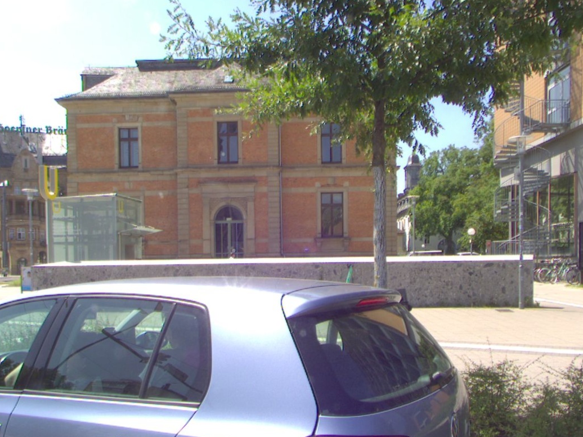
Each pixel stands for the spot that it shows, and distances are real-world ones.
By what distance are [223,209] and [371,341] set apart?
36.5 m

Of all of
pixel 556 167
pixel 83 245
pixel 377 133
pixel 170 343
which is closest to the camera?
pixel 170 343

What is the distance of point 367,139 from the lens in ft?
16.4

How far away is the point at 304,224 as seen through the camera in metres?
33.4

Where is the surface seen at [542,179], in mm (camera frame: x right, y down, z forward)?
(13289, -1922, 30419)

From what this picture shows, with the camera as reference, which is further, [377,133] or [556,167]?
[556,167]

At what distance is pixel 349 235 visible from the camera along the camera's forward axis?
110 feet

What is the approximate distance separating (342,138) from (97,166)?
30918mm

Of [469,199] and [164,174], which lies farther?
[469,199]

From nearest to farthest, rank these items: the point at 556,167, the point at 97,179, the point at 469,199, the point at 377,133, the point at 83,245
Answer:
1. the point at 377,133
2. the point at 83,245
3. the point at 556,167
4. the point at 97,179
5. the point at 469,199

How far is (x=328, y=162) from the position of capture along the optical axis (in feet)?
111

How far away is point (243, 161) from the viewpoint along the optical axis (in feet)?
108

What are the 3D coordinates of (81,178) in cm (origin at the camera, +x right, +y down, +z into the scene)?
(-1286, -234, 3358)

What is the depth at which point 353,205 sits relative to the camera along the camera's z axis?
3349cm

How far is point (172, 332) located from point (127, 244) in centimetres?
2312

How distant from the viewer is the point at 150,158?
33768 mm

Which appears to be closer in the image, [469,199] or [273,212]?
[273,212]

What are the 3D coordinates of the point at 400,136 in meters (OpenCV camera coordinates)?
(1.03, -0.74, 5.43)

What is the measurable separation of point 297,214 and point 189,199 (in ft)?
21.5

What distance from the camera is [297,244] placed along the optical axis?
109 ft

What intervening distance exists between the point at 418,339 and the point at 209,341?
1.23 metres

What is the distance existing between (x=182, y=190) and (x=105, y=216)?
8.75m

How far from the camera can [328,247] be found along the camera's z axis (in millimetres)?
33356
